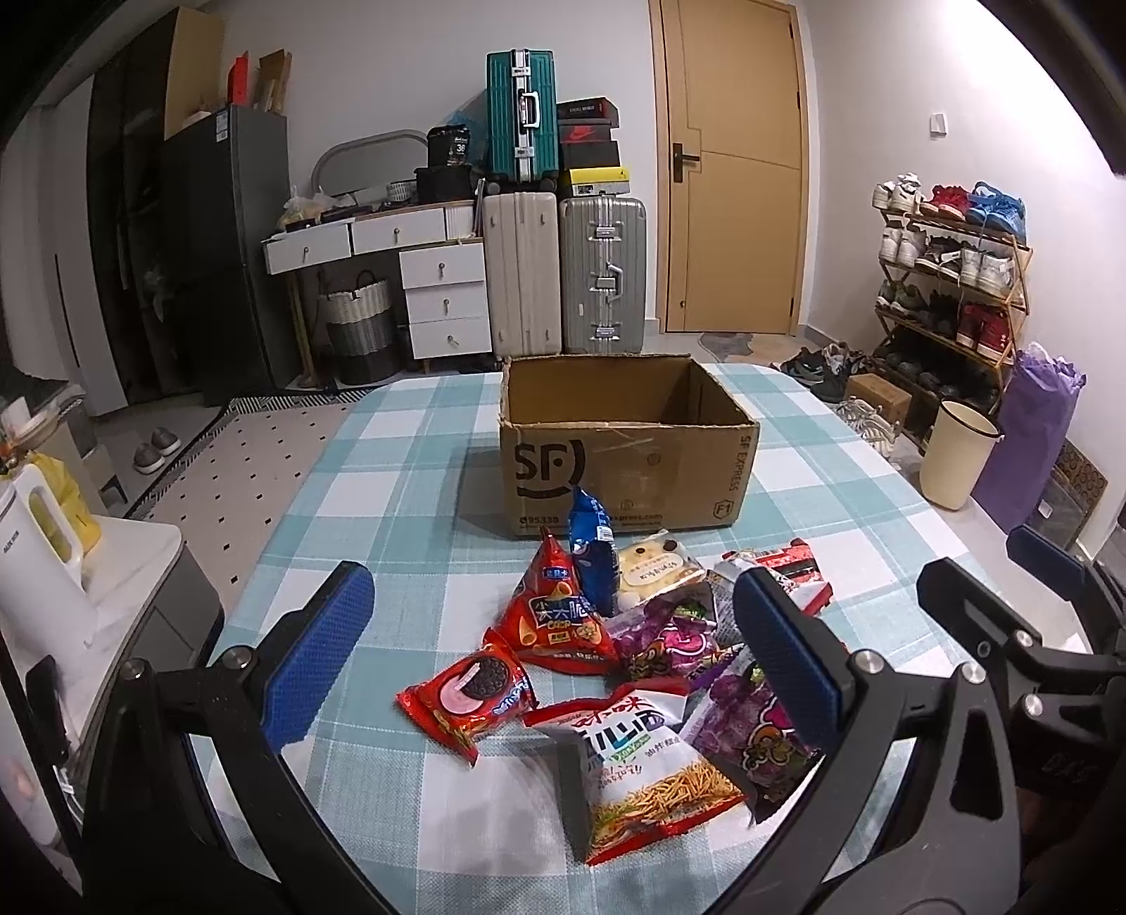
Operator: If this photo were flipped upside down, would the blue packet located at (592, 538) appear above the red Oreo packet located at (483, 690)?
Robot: no
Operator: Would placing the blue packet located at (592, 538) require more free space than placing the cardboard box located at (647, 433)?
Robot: no
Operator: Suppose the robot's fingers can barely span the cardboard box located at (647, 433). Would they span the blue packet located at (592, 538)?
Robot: yes
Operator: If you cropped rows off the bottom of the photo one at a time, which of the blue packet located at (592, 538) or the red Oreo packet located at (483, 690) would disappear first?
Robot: the red Oreo packet
